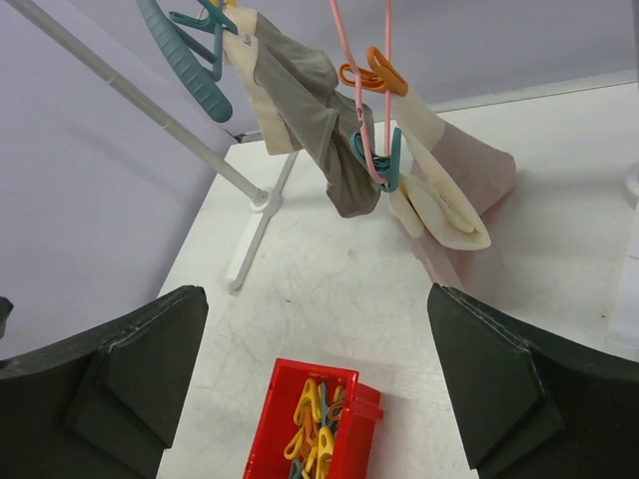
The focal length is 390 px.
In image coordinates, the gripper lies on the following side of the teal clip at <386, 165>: left.
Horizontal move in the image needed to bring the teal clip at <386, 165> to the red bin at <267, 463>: left.
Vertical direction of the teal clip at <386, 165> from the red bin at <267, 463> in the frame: up
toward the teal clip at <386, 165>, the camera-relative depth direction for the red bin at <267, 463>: closer
